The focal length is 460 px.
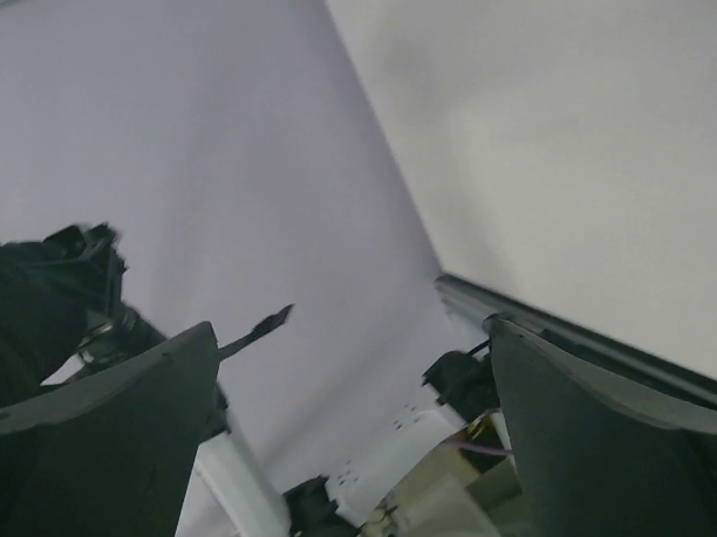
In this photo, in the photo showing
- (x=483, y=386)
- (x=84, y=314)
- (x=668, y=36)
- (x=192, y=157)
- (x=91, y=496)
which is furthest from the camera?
(x=192, y=157)

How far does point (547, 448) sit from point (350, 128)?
0.784 metres

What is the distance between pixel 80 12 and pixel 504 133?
2.190 ft

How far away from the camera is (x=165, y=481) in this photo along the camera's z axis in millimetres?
102

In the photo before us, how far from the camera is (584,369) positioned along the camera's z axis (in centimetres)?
9.6

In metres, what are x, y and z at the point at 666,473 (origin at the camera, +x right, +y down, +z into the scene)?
(0.042, 0.028, 0.062)

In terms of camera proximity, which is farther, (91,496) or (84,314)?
(84,314)

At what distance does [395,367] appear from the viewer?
0.929 meters

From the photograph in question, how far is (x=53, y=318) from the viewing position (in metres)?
0.338

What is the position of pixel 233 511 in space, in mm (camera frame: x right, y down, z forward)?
(-143, 280, 523)

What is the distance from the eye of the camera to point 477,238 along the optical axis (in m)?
0.633

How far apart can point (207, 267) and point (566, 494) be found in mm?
775

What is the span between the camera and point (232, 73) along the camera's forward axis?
76.1cm

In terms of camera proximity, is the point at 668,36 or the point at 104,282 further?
the point at 104,282

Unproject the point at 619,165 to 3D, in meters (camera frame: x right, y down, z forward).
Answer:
(0.194, -0.077, 0.337)

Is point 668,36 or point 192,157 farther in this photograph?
point 192,157

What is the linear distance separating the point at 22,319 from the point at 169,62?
0.563 metres

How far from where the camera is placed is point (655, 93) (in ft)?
0.924

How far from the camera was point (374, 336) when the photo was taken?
35.64 inches

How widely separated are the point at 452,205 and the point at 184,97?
1.542 feet

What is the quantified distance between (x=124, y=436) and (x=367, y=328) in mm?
820

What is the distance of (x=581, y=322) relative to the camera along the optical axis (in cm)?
49.1

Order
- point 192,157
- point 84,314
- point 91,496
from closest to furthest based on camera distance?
point 91,496, point 84,314, point 192,157
